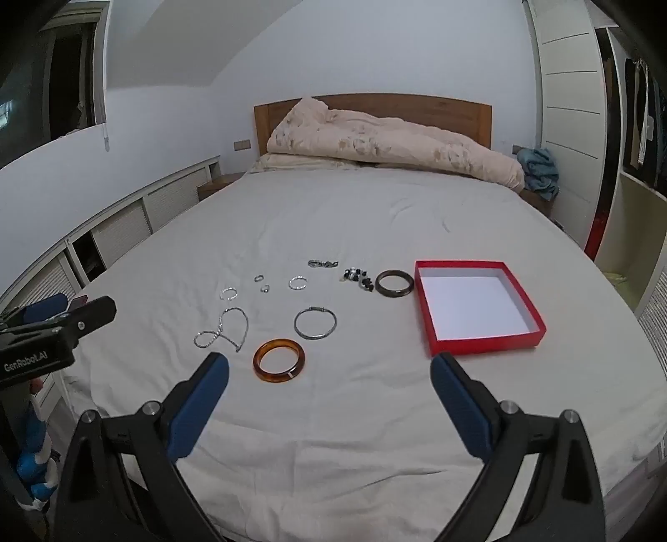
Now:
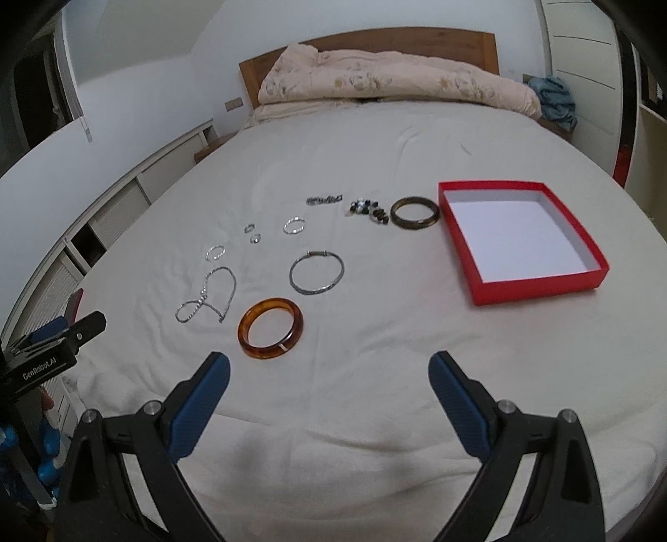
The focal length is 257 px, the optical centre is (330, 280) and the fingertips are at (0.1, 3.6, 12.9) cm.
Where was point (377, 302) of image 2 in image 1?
[361, 349]
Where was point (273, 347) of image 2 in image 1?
[282, 374]
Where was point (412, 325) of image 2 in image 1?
[386, 367]
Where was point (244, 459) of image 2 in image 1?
[258, 459]
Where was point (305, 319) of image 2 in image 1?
[306, 356]
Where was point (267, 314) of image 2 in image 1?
[276, 350]
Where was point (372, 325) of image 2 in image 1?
[356, 365]
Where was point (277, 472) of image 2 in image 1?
[284, 470]
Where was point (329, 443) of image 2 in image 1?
[326, 448]
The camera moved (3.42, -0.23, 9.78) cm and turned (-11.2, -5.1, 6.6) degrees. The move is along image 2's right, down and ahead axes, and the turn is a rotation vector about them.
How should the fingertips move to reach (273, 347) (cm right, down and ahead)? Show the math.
Same point in image 1: (282, 374)
Lens distortion: small
With the camera's turn undone = (282, 374) rotated by (11.2, 5.1, -6.6) degrees = (315, 323)
Parallax in x = 315 - 273 = 42 px
Pixels from centre = 315 - 330 = -15 px
Depth = (focal length × move right - pixels from centre × move ahead) / parallax = (257 × 3.42 - (-15) × 9.78) / 42 = (878.94 - (-146.7)) / 42 = 1025.64 / 42 = 24.4 cm
Right of the camera ≈ -5.7 cm
Down from the camera ≈ 6.7 cm
Offset = (right, down, depth) - fingertips = (-5.7, 6.7, 24.4) - (0.1, 3.6, 12.9) = (-5.8, 3.1, 11.5) cm
If I closed now, would that point be between the fingertips? no
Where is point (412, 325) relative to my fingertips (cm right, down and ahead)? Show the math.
Same point in image 1: (386, 367)
Lens distortion: too large to triangulate
Estimated depth ≈ 24.0 cm
Right of the camera ≈ 8.0 cm
Down from the camera ≈ 4.4 cm
Offset = (right, down, depth) - fingertips = (8.0, 4.4, 24.0) - (0.1, 3.6, 12.9) = (7.9, 0.8, 11.1) cm
If I closed now, would that point be between the fingertips? no
